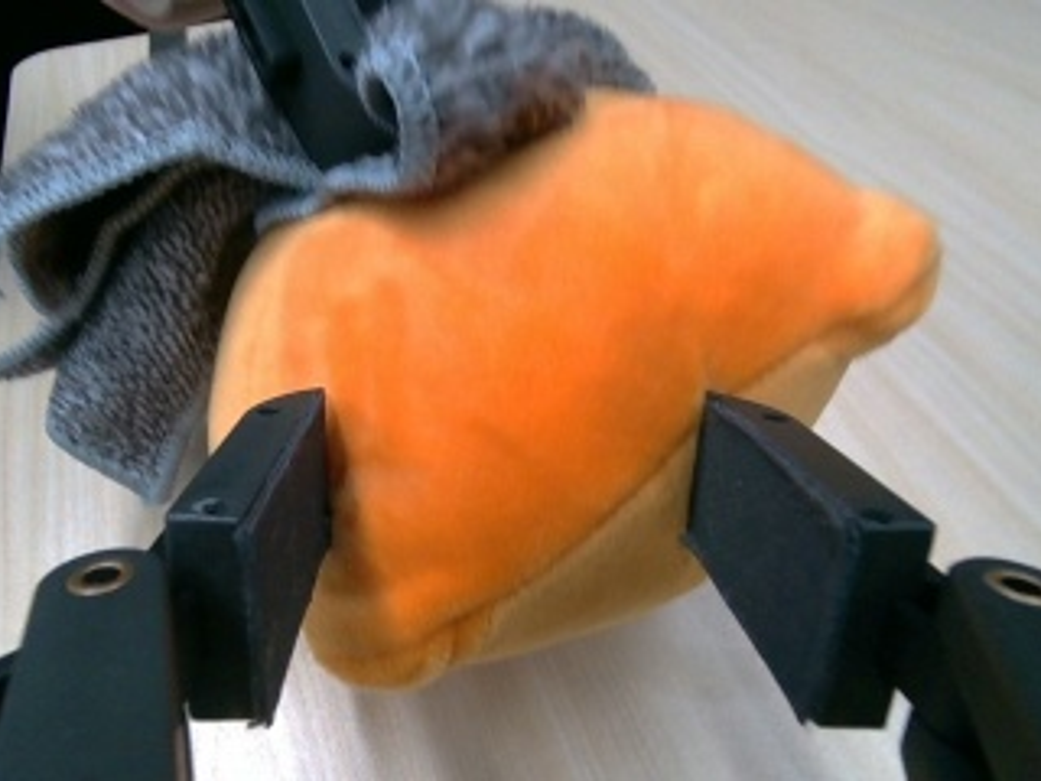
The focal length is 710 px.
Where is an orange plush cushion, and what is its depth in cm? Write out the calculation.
Position in the image: (515, 317)
Edge pixels: (334, 475), (925, 219)
Size in the image = √((925 - 334)² + (475 - 219)²) = 644 px
True size ≈ 8.7 cm
Distance = focal length × true size / size in the image = 710 × 8.7 / 644 = 9.6 cm
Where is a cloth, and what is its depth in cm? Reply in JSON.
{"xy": [505, 73], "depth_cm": 10.1}
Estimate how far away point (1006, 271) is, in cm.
26.7
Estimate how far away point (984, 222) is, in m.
0.286
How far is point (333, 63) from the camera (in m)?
0.106
